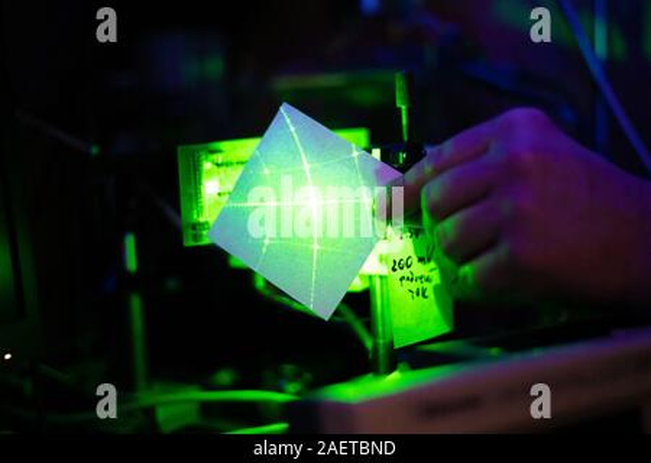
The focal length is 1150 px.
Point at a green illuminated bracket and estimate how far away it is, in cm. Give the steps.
Location: (220, 178)
Opposite edges: (181, 200), (363, 128)
Apparent size = sqrt((363 - 181)**2 + (200 - 128)**2) = 196 px
True size ~ 12.5 cm
Distance from the camera = focal length * true size / apparent size = 1150 * 12.5 / 196 = 73.3 cm
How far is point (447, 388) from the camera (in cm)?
62.2
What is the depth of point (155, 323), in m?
1.028
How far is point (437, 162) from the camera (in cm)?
64.7
